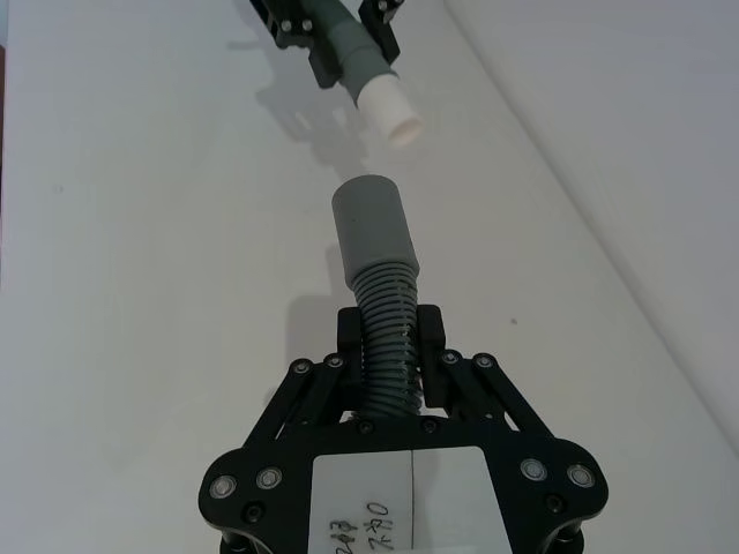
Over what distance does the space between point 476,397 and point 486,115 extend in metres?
0.379

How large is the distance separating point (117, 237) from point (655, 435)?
1.265ft

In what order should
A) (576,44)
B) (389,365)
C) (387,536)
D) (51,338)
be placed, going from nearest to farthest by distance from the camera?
(387,536) → (389,365) → (51,338) → (576,44)

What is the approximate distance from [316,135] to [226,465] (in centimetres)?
30.5

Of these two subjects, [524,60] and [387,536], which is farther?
[524,60]

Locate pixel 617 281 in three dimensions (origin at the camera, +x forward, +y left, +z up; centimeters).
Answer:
(38.4, -20.9, -0.3)

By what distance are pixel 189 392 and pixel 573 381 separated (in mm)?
253

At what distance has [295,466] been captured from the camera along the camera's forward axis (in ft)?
0.366

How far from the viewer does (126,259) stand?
0.906ft

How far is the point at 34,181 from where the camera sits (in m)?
0.287

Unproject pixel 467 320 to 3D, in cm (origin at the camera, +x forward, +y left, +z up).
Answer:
(32.1, -6.7, -3.1)

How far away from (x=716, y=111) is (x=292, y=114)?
1.116ft

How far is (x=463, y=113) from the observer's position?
441 millimetres

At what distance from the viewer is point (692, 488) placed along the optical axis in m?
0.303

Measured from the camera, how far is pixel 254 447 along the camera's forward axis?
117mm

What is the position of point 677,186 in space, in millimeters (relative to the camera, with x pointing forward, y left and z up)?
(394, -268, 79)

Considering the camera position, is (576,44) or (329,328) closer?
(329,328)

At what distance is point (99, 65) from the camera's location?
34.8cm

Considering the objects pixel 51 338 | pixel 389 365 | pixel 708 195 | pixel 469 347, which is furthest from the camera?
pixel 708 195

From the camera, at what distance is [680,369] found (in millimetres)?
353

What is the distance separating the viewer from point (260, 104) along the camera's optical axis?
1.218 ft

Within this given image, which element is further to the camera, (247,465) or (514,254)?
(514,254)

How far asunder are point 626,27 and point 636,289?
23.6 cm
